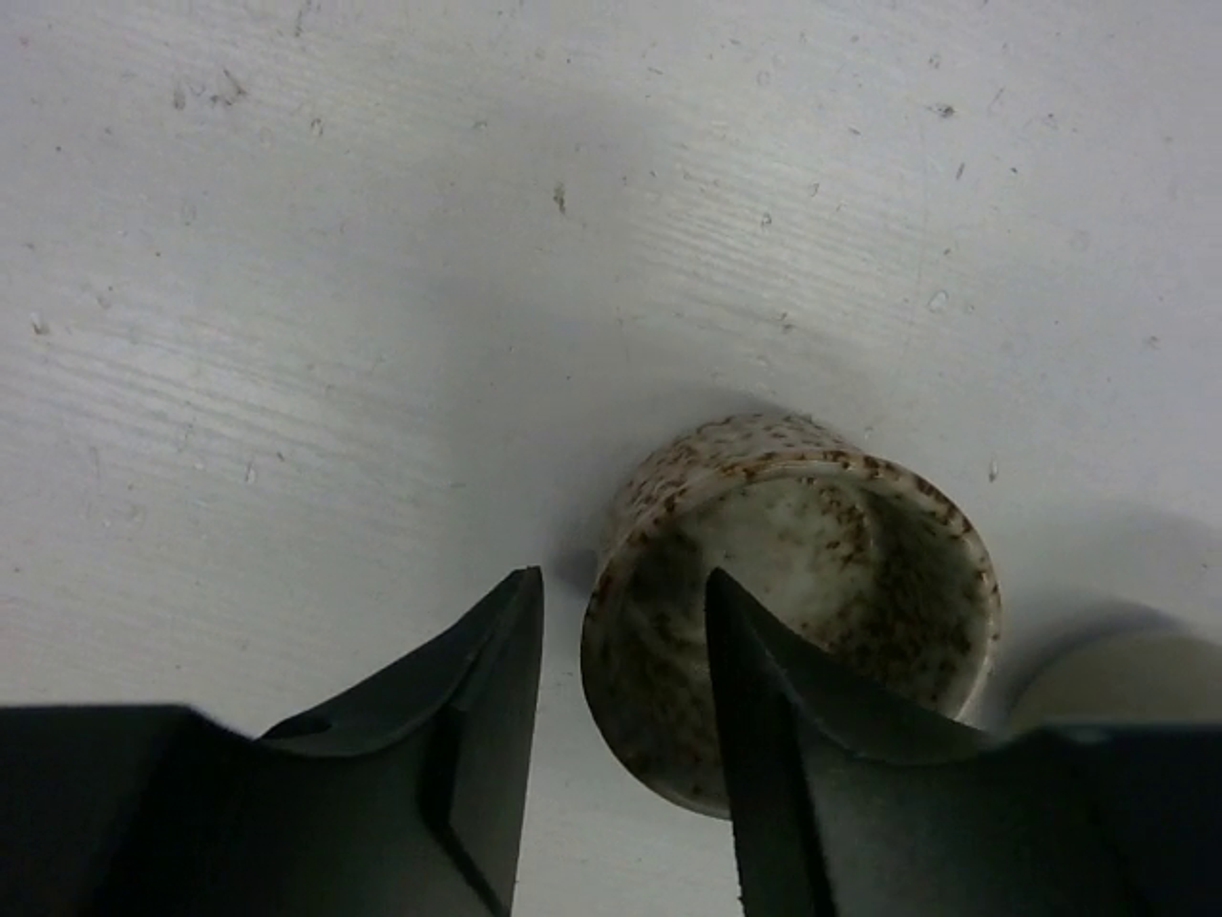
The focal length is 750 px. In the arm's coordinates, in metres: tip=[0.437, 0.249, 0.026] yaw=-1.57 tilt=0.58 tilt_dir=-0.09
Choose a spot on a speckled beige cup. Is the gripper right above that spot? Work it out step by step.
Speckled beige cup: at (846, 543)
Spot straight below the gripper: (619, 560)
Gap right in the image ≈ 0.048 m
Gap up in the image ≈ 0.000 m
Image right, in the arm's axes = (cos(yaw), sin(yaw)) = (cos(-1.57), sin(-1.57)) = (0.001, -1.000)
Image up, in the arm's axes = (-sin(yaw), cos(yaw)) = (1.000, 0.001)
Move = gap right × image right + gap up × image up = 0.048 × (0.001, -1.000) + 0.000 × (1.000, 0.001) = (0.000, -0.048) m
Target = tip + move = (0.437, 0.249) + (0.000, -0.048) = (0.437, 0.201) m
Length of the move = √(0.000² + (-0.048)²) = 0.048 m
Lined up (within 0.02 m)? 0.048 ≥ 0.02, so no
